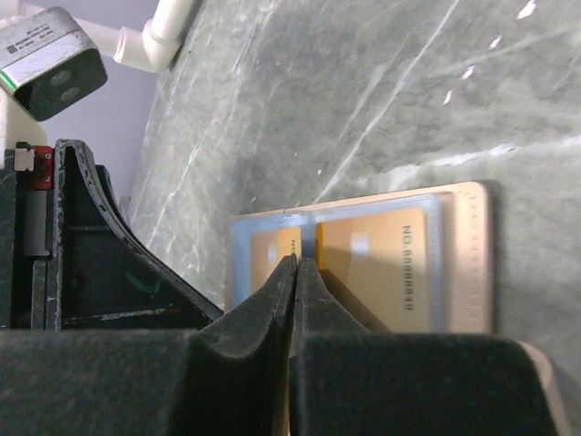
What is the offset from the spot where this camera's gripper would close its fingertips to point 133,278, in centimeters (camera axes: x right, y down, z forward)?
(-7.5, 1.0, 3.6)

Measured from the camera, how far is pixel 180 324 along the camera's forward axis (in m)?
0.191

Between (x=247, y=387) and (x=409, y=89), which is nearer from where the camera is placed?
(x=247, y=387)

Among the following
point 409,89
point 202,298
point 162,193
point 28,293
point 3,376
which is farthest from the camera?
point 162,193

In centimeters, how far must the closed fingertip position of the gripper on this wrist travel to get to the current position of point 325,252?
1.2

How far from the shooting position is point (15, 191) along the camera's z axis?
6.49 inches

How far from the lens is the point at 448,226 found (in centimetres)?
11.1

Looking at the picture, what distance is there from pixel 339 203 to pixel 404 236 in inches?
1.56

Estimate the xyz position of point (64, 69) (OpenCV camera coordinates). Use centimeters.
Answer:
(-10.2, -6.8, 18.4)

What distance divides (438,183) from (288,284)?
56mm

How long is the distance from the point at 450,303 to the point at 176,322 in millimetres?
131

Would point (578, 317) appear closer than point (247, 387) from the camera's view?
No

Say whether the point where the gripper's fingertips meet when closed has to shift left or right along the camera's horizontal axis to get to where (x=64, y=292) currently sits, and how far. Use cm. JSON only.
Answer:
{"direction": "left", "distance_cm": 9.9}

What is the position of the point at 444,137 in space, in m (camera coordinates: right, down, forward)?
(0.048, -0.025, 0.120)

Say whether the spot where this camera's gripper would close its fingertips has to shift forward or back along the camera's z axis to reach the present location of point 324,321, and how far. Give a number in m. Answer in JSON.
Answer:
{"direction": "back", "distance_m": 0.064}

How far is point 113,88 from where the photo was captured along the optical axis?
455 mm

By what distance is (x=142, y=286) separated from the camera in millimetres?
186

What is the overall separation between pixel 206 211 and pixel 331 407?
26.8 centimetres

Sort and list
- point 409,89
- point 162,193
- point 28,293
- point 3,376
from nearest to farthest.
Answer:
point 3,376 → point 409,89 → point 28,293 → point 162,193

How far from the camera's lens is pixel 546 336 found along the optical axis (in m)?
0.091

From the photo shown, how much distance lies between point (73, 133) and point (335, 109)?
404mm

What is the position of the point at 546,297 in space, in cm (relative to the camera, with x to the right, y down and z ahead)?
(6.2, 1.9, 9.1)

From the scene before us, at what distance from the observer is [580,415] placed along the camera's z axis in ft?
0.273

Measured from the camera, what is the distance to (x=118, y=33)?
0.370 m

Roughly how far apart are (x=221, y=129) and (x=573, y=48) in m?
0.220

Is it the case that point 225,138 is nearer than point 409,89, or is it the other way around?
point 409,89

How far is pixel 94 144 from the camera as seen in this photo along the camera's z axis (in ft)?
1.584
